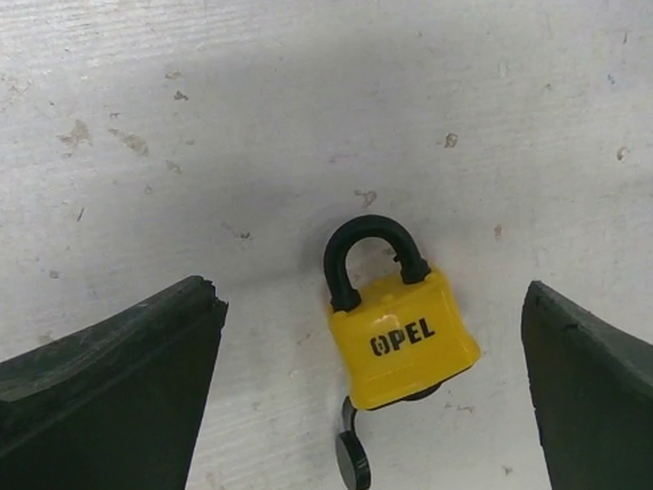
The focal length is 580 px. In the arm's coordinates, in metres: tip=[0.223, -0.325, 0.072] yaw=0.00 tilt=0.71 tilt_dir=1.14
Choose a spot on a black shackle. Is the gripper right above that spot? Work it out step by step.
Black shackle: at (366, 227)
Where the gripper would land: (315, 231)
Error right in the image ≈ 0.016 m
Error up in the image ≈ 0.002 m
Image right, in the arm's axes = (cos(yaw), sin(yaw)) = (cos(0.00), sin(0.00)) = (1.000, 0.000)
Image up, in the arm's axes = (-sin(yaw), cos(yaw)) = (0.000, 1.000)
Move = error right * image right + error up * image up = 0.016 * (1.000, 0.000) + 0.002 * (0.000, 1.000) = (0.016, 0.002) m
Target = tip + move = (0.223, -0.325) + (0.016, 0.002) = (0.239, -0.323) m
Length of the move = sqrt(0.016^2 + 0.002^2) = 0.016 m
Lined up (within 0.02 m)? 0.016 < 0.02, so yes
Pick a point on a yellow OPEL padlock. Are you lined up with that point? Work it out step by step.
Yellow OPEL padlock: at (402, 337)
Where the gripper would land: (315, 231)
Error right in the image ≈ 0.024 m
Error up in the image ≈ -0.034 m
Image right, in the arm's axes = (cos(yaw), sin(yaw)) = (cos(0.00), sin(0.00)) = (1.000, 0.000)
Image up, in the arm's axes = (-sin(yaw), cos(yaw)) = (0.000, 1.000)
Move = error right * image right + error up * image up = 0.024 * (1.000, 0.000) + (-0.034) * (0.000, 1.000) = (0.024, -0.034) m
Target = tip + move = (0.223, -0.325) + (0.024, -0.034) = (0.247, -0.359) m
Length of the move = sqrt(0.024^2 + (-0.034)^2) = 0.042 m
Lined up (within 0.02 m)? 0.042 >= 0.02, so no
